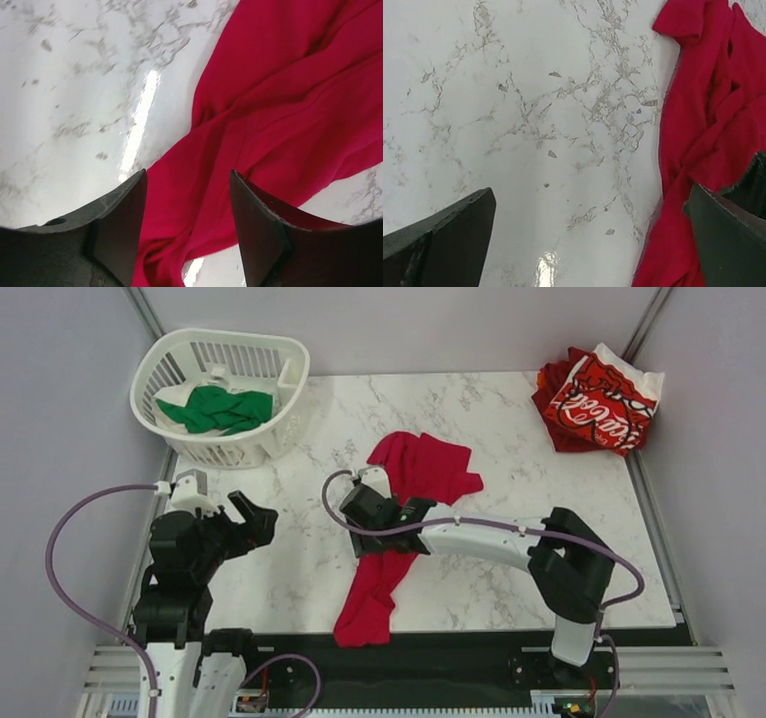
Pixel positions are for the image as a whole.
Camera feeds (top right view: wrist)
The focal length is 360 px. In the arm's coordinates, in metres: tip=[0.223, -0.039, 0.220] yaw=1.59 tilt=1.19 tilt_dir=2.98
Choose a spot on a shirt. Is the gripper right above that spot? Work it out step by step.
Shirt: at (707, 122)
Spot straight below the gripper: (498, 225)
Offset right in the picture ~ 0.256 m
Offset up in the picture ~ 0.138 m
Picture right, in the arm's axes = (cos(yaw), sin(yaw)) = (cos(1.59), sin(1.59)) = (-0.019, 1.000)
Picture up, in the arm's axes = (-sin(yaw), cos(yaw)) = (-1.000, -0.019)
Move = offset right * picture right + offset up * picture up = 0.256 * (-0.019, 1.000) + 0.138 * (-1.000, -0.019) = (-0.143, 0.253) m
Target = tip + move = (0.223, -0.039) + (-0.143, 0.253) = (0.080, 0.214) m
Distance to move = sqrt((-0.143)**2 + 0.253**2) = 0.291 m
Lined up (within 0.02 m)? 0.291 >= 0.02, so no
